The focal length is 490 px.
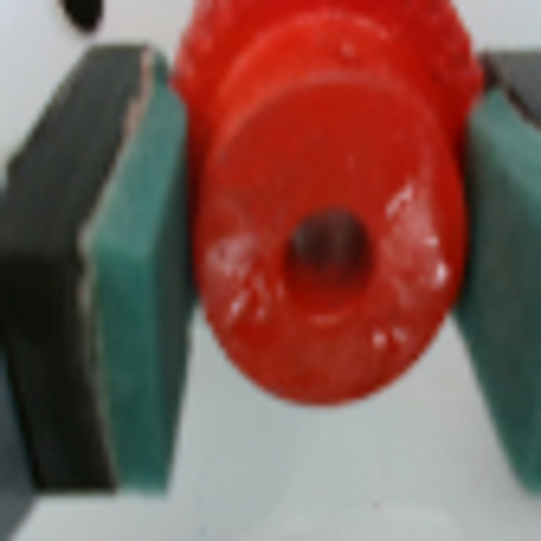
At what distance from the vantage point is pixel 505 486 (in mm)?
339

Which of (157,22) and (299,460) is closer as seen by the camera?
(157,22)

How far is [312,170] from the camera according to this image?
8.6 centimetres

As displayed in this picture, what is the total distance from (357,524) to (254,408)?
0.434 feet

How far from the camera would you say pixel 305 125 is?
84 millimetres

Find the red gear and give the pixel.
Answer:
(325, 241)

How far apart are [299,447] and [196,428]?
7.0 centimetres

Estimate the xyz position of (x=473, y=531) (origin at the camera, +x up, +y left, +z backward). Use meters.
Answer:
(-0.208, -0.159, -0.346)

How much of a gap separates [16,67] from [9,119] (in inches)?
1.10

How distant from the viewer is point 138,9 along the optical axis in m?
0.225

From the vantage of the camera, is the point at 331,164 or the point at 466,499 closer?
the point at 331,164

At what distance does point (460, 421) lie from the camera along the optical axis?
1.034ft

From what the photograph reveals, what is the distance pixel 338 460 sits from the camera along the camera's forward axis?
0.317 meters

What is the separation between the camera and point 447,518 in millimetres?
338

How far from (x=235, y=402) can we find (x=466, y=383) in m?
0.154

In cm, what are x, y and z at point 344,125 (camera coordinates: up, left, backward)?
(2.6, -1.3, -8.3)

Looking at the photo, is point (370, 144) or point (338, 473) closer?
point (370, 144)

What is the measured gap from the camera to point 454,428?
31.6 centimetres
